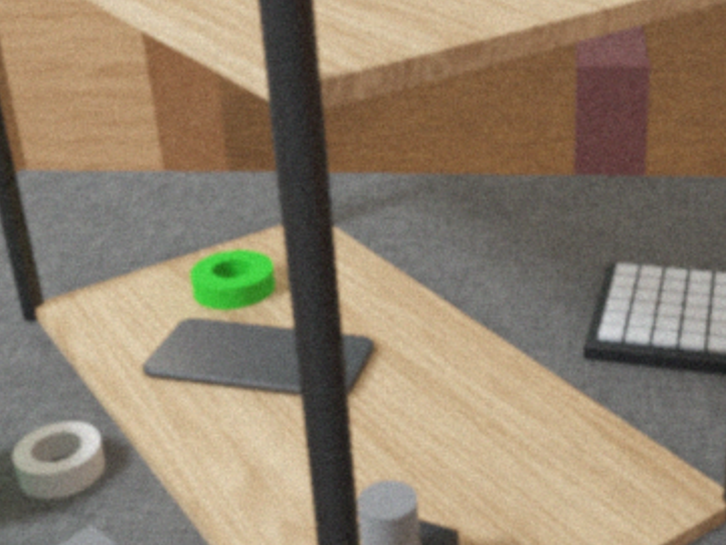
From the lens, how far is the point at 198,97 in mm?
2777

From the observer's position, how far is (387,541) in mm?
573

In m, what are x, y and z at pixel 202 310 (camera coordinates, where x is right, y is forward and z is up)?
(-0.125, 0.886, -0.030)

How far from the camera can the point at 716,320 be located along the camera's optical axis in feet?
2.653

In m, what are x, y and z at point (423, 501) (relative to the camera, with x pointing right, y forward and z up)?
(0.036, 0.668, -0.135)

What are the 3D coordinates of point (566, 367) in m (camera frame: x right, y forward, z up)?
(0.145, 0.800, -0.067)

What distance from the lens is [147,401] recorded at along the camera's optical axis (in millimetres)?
781

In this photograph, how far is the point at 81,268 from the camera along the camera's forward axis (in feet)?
3.238

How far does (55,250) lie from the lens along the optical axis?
1.022 m

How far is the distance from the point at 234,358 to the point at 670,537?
0.329 m

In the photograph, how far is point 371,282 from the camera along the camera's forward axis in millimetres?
907

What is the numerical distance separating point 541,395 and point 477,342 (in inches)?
3.12

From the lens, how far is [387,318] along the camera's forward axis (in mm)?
855

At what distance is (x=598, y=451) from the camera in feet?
2.285
